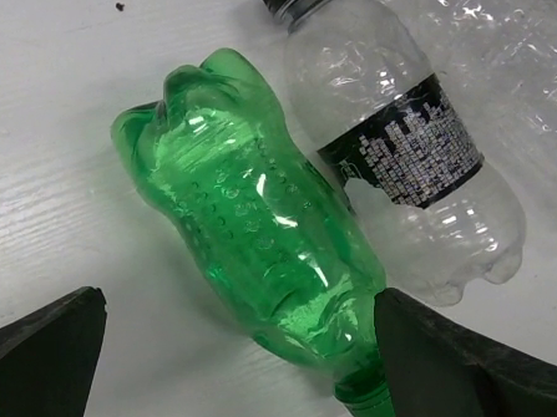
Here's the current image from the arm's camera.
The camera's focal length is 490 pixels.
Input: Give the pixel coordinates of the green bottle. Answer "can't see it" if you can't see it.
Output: (256, 228)
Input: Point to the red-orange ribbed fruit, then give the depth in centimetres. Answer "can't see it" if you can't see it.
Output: can't see it
